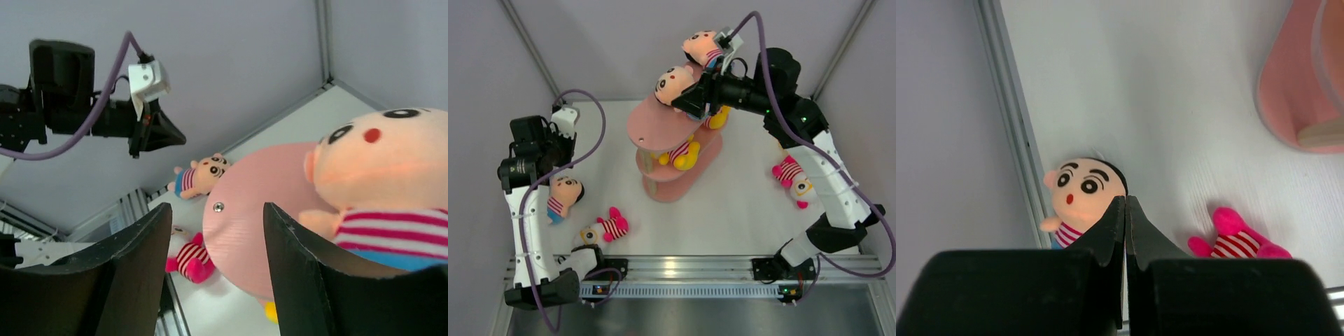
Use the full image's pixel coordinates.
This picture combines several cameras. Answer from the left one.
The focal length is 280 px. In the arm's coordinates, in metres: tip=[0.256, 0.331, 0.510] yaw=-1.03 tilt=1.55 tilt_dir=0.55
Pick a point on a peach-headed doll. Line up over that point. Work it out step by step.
Peach-headed doll: pixel (381, 175)
Spot straight below the gripper: (265, 281)
Offset right in the picture ≈ 0.100 m
Offset up in the picture ≈ 0.033 m
Picture right, in the arm's axes = (cos(yaw), sin(yaw)) = (cos(-1.03), sin(-1.03)) = (0.515, -0.857)
Picture up, in the arm's axes = (-sin(yaw), cos(yaw)) = (0.857, 0.515)
Move = offset right · picture right + offset up · picture up = 0.100 · (0.515, -0.857) + 0.033 · (0.857, 0.515) = (0.080, -0.069) m
Goal = tip + move = (0.256, 0.331) + (0.080, -0.069) = (0.336, 0.262) m
Distance to move = √(0.080² + (-0.069)²) = 0.106 m
Lined up before the move (within 0.02 m)? 0.106 ≥ 0.02, so no
